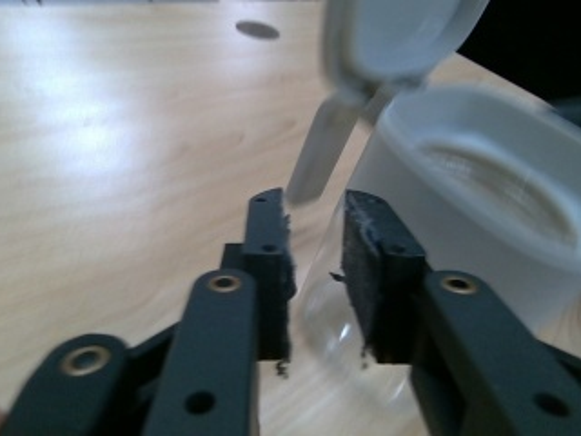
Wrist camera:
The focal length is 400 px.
1. What's the straight distance from the point at (318, 42) over to the point at (389, 311)? In m, please. Use a full sentence.
Measured point to point, the point at (318, 42) and the point at (389, 311) are 0.420 meters apart.
2. Estimate how far the point at (425, 366) lies from the point at (62, 260) in the physical scene. In m, please. Use a full sentence.
The distance separating the point at (62, 260) and the point at (425, 366) is roughly 0.163 meters.
3. please estimate depth for the point at (318, 42)
In m, please. Use a full sentence.
The distance between the lens and the point at (318, 42) is 0.442 meters.
4. Along the viewing direction, how far away is the point at (293, 249)? In m, please. Use a full sentence.
The point at (293, 249) appears at a camera distance of 0.212 meters.
5. Which one is more distant from the lens: the point at (62, 260) or the point at (33, 358)? Use a full sentence.
Seen from the camera, of the point at (62, 260) and the point at (33, 358) the further one is the point at (62, 260).
6. Give the depth of the point at (425, 366) relative to the camera. In m, please. Use a full sentence.
The point at (425, 366) is at a depth of 0.075 meters.
7. What's the depth of the point at (146, 366) in this frame? In m, please. Use a full sentence.
The image puts the point at (146, 366) at a depth of 0.066 meters.
